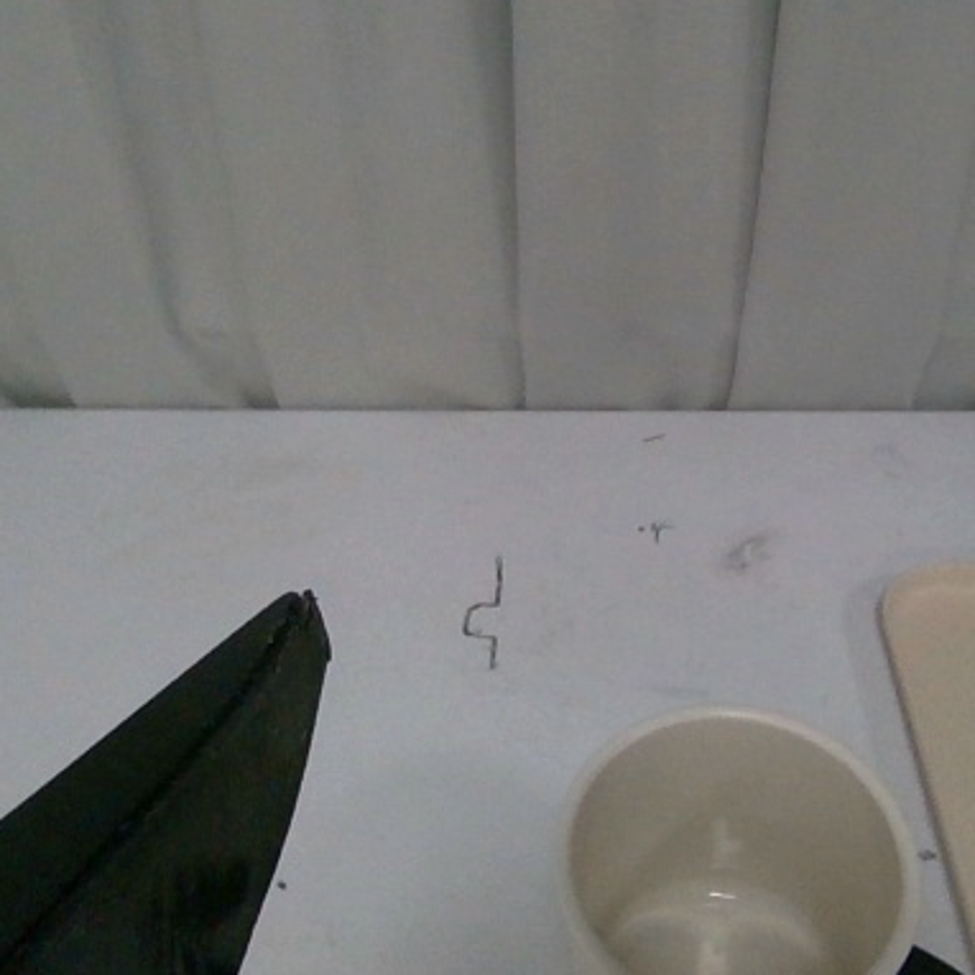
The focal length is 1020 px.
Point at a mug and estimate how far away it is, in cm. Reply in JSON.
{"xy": [736, 856], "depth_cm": 33.6}
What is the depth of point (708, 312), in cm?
55.0
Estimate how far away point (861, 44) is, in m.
0.461
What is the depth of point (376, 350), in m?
0.559
